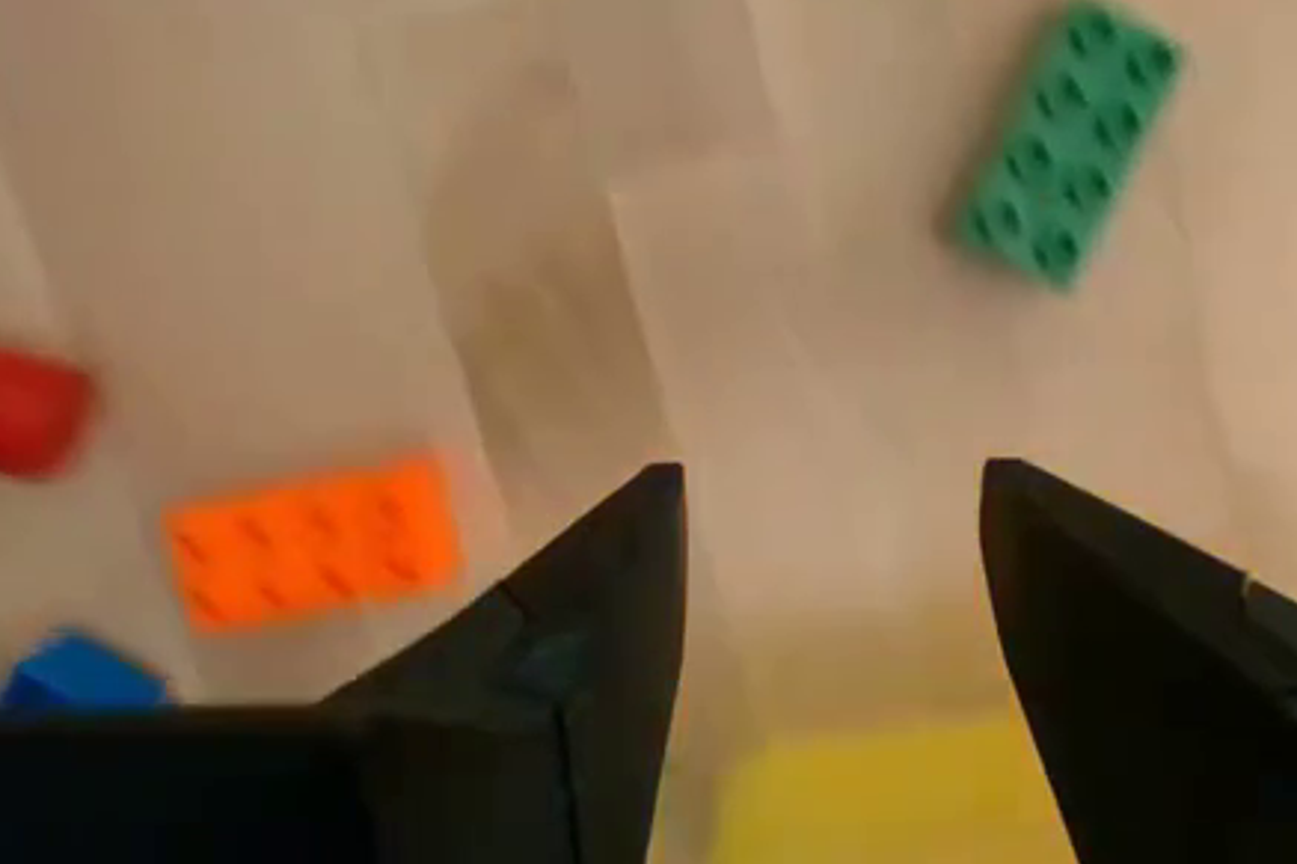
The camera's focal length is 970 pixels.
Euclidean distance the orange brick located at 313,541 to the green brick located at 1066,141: 20.5 cm
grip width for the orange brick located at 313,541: 3.4 cm
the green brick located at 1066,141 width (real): 3.3 cm
